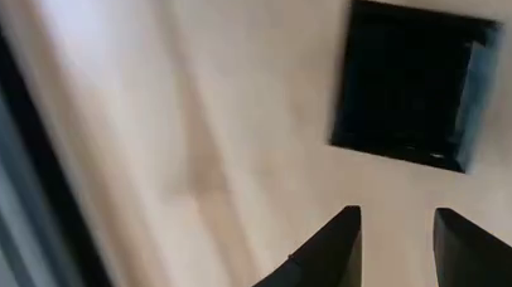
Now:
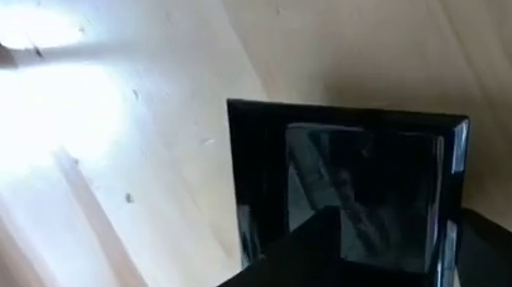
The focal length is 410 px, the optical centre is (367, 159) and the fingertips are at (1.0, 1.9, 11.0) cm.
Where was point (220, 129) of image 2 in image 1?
[321, 23]
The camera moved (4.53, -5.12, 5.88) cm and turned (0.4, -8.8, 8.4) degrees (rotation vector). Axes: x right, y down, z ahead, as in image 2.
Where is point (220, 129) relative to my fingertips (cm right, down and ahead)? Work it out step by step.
Same point in image 1: (321, 23)
Lens distortion: small
Without the rotation = (321, 23) rotated by (-0.4, 8.8, -8.4) degrees = (365, 31)
Parallax in x = 365 − 220 = 145 px
Pixels from centre = 365 − 367 = -2 px
Depth = (focal length × move right − pixels from centre × move ahead) ÷ parallax = (410 × 4.53 − (-2) × 5.88) ÷ 145 = (1857.3 − (-11.76)) ÷ 145 = 1869.06 ÷ 145 = 12.9 cm
Right of the camera = (x − centre x) × depth ÷ focal length = (220 − 367) × 12.9 ÷ 410 = -4.6 cm
Down from the camera = (y − centre y) × depth ÷ focal length = (129 − 159) × 12.9 ÷ 410 = -0.9 cm
From the fingertips = (right, down, depth) − fingertips = (-4.6, -0.9, 12.9) − (1.0, 1.9, 11.0) = (-5.6, -2.8, 1.9) cm
Between the fingers? no
